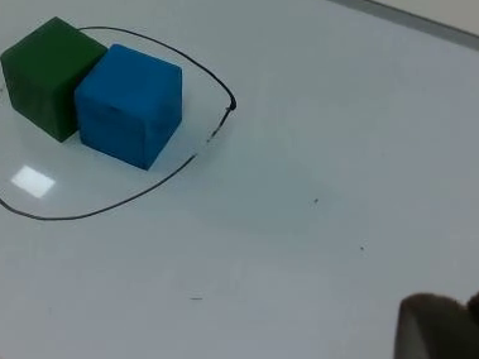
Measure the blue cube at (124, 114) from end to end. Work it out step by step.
True size ≈ 6.8 cm
Edges: (107, 154), (149, 56)
Size in the image = √((149 − 107)² + (154 − 56)²) = 107 px
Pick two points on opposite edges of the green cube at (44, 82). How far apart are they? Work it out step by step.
True size ≈ 6.7 cm
Edges: (24, 116), (77, 30)
Size in the image = √((77 − 24)² + (116 − 30)²) = 101 px
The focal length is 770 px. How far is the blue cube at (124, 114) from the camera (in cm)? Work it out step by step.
Distance = focal length × true size / size in the image = 770 × 6.8 / 107 = 48.9 cm
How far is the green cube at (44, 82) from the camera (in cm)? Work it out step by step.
Distance = focal length × true size / size in the image = 770 × 6.7 / 101 = 51.1 cm
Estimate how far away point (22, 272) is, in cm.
43.6
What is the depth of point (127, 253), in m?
0.445
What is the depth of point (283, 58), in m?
0.559
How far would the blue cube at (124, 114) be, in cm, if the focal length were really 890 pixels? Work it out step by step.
Distance = focal length × true size / size in the image = 890 × 6.8 / 107 = 56.6 cm
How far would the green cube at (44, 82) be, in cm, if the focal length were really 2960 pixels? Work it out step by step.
Distance = focal length × true size / size in the image = 2960 × 6.7 / 101 = 196.4 cm
